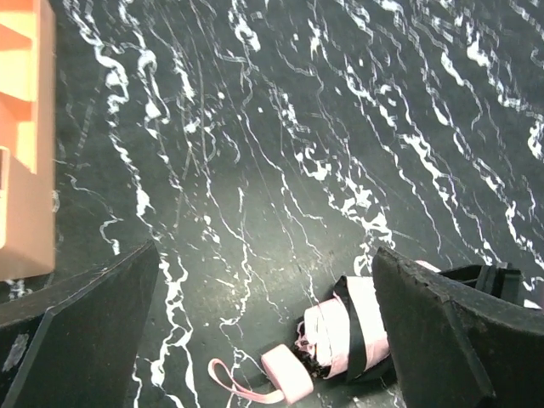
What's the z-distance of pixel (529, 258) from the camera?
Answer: 403 millimeters
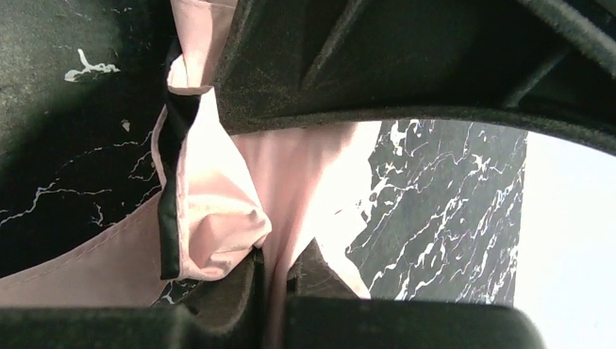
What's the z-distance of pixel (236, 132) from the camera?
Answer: 113 millimeters
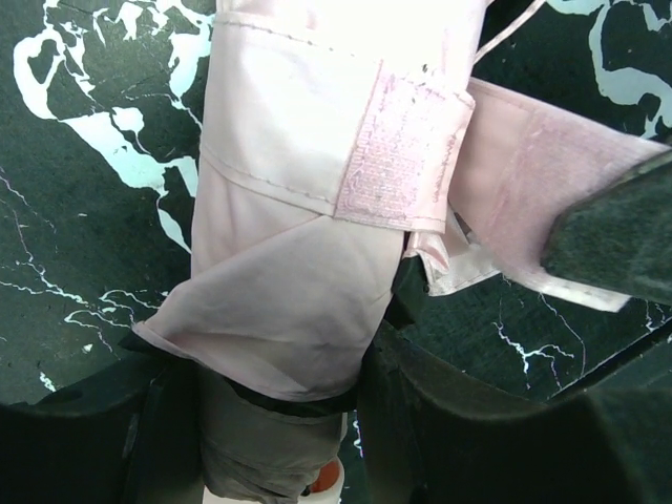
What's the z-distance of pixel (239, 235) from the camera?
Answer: 88 millimeters
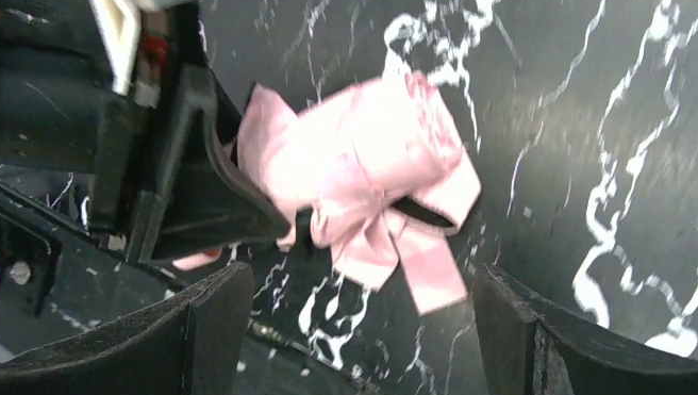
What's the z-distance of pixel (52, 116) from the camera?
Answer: 187 millimeters
